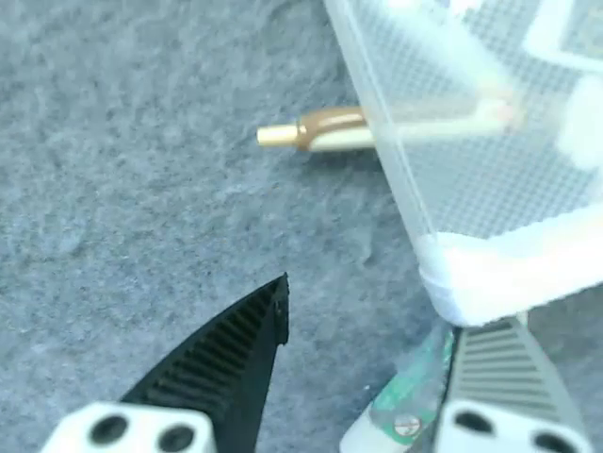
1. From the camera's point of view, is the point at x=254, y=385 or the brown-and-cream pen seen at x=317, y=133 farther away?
The brown-and-cream pen seen at x=317, y=133 is the farther one.
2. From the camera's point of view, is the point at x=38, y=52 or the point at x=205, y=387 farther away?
The point at x=38, y=52 is the farther one.
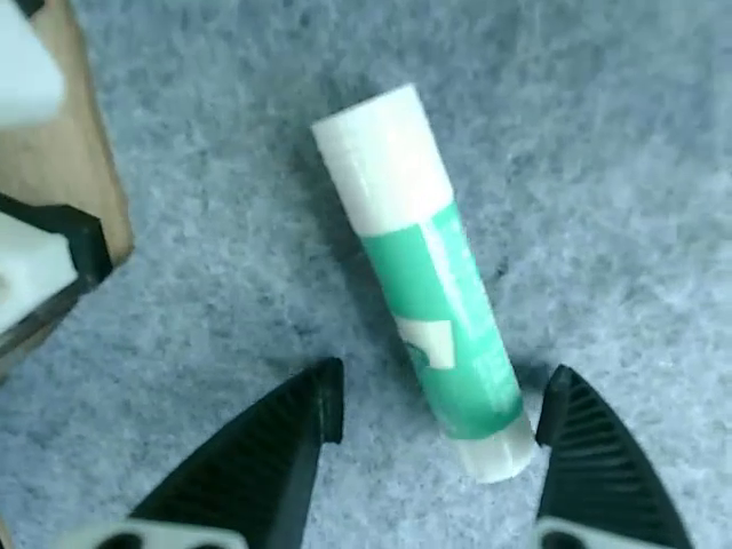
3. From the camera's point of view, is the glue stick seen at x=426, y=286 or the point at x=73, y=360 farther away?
The point at x=73, y=360 is the farther one.
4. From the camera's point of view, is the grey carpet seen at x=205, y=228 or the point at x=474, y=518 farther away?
The point at x=474, y=518 is the farther one.
